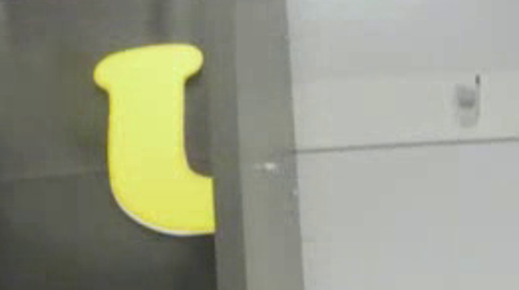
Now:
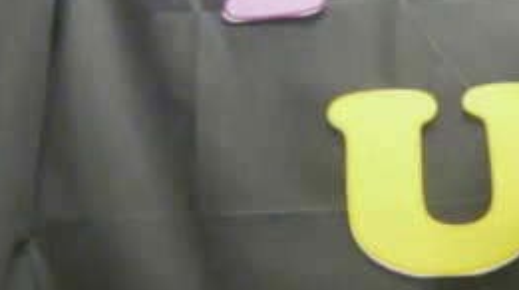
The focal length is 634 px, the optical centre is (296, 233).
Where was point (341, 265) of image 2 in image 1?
[101, 225]
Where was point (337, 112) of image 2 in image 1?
[103, 71]
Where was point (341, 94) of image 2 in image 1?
[109, 54]
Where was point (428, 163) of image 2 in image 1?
[190, 117]
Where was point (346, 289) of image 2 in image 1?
[107, 250]
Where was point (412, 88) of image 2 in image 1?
[179, 43]
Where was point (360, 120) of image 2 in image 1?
[125, 77]
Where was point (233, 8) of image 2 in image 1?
out of view
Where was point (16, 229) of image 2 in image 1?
out of view
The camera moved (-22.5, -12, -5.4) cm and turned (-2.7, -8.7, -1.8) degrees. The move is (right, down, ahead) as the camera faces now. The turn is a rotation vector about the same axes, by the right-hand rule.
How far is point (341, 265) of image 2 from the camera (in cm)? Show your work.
Same point in image 1: (101, 225)
Lens distortion: too large to triangulate
Estimated depth ≈ 103.8 cm
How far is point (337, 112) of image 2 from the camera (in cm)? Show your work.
Same point in image 1: (103, 71)
Lens distortion: too large to triangulate
Estimated depth ≈ 105.0 cm
